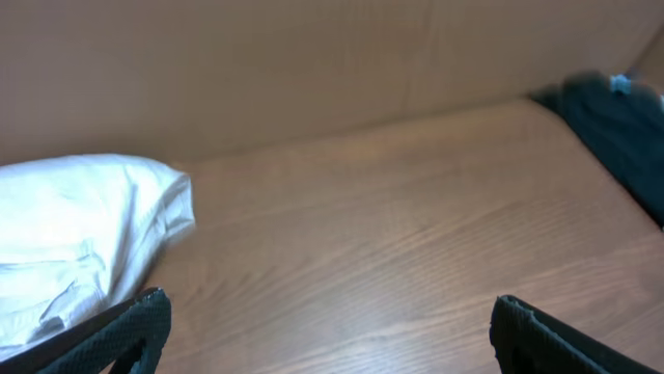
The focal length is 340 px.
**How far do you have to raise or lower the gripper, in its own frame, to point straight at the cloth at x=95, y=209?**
down by 4.8 in

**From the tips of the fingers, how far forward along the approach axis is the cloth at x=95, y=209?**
10.6 in

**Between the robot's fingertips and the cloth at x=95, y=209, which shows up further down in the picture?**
the robot's fingertips

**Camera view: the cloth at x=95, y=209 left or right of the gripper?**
left

